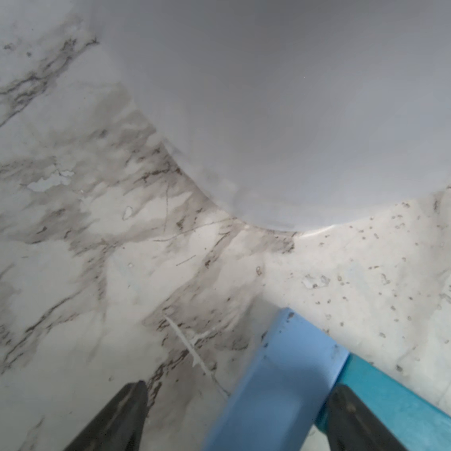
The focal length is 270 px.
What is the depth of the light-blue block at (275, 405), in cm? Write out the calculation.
True size ≈ 3.0 cm
Opposite edges: (237, 383), (311, 426)
Size in pixels = √((311 − 237)² + (426 − 383)²) = 86 px
Distance = focal length × true size ÷ size in pixels = 270 × 3.0 ÷ 86 = 9.4 cm
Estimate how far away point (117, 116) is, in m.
0.141
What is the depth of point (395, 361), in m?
0.117
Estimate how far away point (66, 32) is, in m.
0.153
